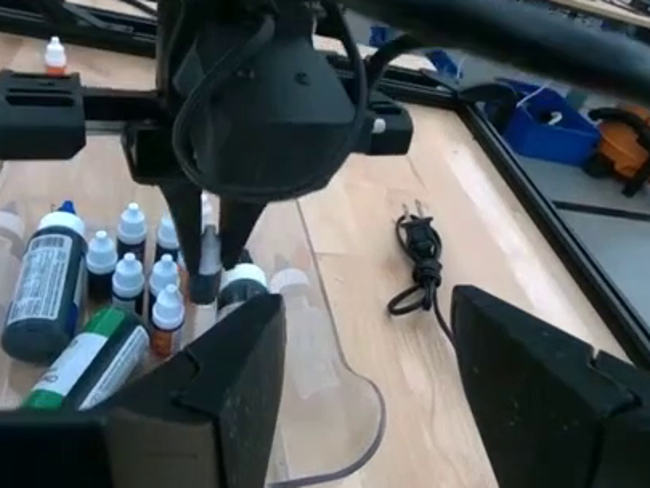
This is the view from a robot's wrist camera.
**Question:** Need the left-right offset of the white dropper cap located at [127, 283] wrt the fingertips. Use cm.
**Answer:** left 12.4

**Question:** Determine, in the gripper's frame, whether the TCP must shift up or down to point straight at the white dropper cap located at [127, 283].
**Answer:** down

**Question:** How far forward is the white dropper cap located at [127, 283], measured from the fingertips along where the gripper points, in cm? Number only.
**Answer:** 17.6

